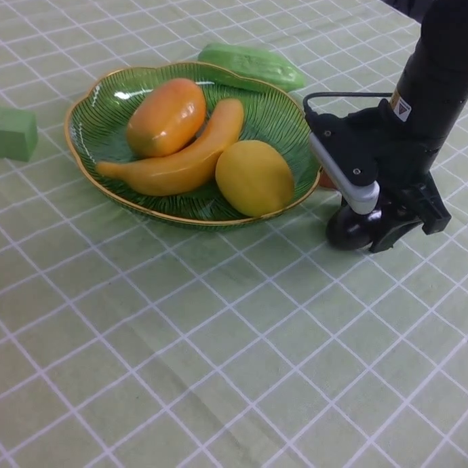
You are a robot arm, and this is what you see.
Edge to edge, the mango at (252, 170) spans 6 centimetres.
